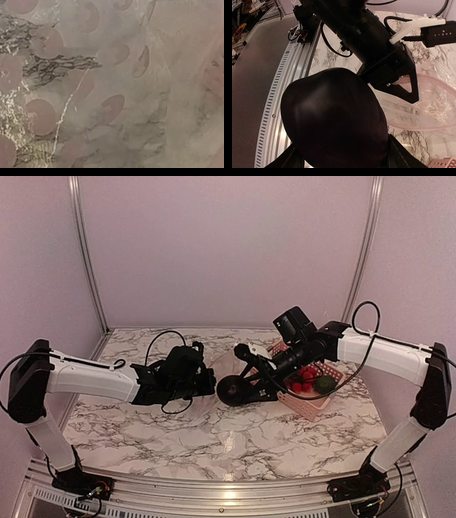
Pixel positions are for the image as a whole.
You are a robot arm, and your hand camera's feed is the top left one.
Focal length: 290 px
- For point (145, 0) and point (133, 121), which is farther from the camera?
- The more distant is point (145, 0).
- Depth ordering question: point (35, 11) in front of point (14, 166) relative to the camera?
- No
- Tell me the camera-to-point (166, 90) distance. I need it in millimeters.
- I'd say 265mm.
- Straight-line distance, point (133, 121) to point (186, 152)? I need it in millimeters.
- About 55mm.
